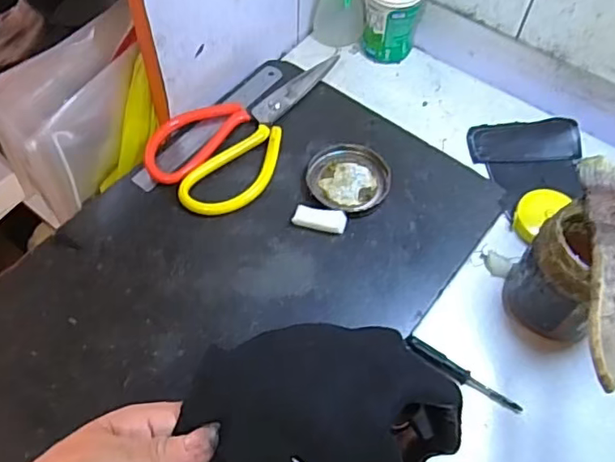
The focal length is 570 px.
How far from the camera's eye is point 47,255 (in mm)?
427

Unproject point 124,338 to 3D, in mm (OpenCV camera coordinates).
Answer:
(-126, 74, 393)

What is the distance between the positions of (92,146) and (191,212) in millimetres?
110

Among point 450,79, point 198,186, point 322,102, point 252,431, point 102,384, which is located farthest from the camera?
point 450,79

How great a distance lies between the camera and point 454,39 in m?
0.556

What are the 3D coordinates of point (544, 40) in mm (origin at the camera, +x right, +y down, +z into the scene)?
(209, -169, 507)

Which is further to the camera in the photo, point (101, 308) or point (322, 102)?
point (322, 102)

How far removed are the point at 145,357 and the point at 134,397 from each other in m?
0.026

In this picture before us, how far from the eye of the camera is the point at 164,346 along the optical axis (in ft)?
1.280

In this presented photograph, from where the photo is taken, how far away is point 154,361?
0.385 meters

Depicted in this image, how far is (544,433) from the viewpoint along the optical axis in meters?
0.387

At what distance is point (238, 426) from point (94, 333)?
0.579 ft

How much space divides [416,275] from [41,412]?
26.8 cm

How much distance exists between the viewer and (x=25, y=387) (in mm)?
376

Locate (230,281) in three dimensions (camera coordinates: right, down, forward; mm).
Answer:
(-56, 36, 414)

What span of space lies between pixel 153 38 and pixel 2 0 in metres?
0.361

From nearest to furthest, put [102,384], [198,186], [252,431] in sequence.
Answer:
[252,431] < [102,384] < [198,186]

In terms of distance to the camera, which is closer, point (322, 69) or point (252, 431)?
point (252, 431)

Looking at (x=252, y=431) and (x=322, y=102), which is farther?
(x=322, y=102)

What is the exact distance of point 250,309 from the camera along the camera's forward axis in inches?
15.87

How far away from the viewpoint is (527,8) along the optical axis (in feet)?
1.633

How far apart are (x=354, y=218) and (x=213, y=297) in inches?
4.78

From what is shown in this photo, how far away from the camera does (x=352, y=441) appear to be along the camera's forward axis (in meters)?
0.253
